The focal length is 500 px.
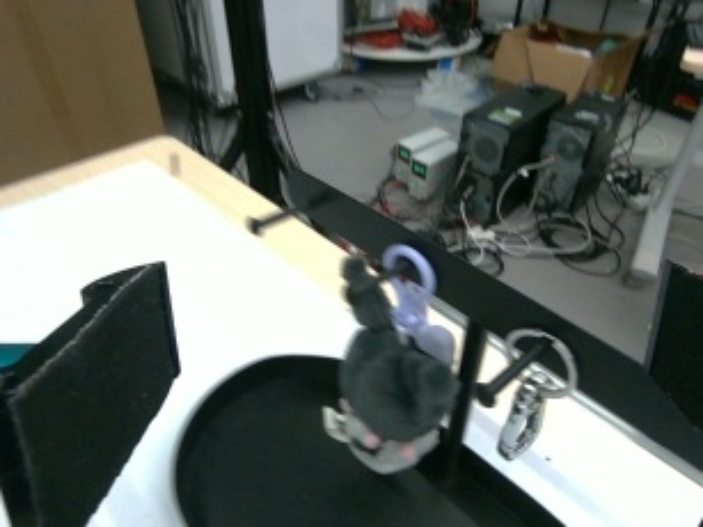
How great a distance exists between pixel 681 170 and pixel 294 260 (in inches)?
56.88

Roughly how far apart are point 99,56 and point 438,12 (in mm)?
1983

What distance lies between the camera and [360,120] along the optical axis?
7.714 ft

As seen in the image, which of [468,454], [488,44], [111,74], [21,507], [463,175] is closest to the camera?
[21,507]

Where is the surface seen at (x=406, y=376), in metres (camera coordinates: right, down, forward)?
(0.025, 0.052, 0.228)

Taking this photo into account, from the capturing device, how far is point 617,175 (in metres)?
1.86

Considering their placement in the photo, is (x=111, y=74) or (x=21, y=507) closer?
(x=21, y=507)

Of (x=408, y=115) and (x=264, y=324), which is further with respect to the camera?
(x=408, y=115)

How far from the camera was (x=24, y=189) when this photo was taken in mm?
632

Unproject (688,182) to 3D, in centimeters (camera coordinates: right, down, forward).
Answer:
(130.7, -31.6, 190.2)

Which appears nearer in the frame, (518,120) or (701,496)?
(701,496)

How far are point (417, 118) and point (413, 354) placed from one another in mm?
2273

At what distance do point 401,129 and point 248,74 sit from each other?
102.6cm

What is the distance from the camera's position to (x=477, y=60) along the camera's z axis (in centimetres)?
294.2

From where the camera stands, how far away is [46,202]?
0.59 metres

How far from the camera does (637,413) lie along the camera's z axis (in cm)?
16.5

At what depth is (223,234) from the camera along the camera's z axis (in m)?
0.54

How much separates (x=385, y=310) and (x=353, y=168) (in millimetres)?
1795

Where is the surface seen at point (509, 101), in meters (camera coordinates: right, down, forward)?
(0.506, -0.518, 1.581)

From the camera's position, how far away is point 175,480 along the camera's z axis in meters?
0.30

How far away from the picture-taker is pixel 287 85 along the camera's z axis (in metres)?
2.42

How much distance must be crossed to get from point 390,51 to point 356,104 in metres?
0.48

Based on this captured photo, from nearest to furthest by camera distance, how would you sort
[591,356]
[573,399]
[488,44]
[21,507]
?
[21,507]
[591,356]
[573,399]
[488,44]
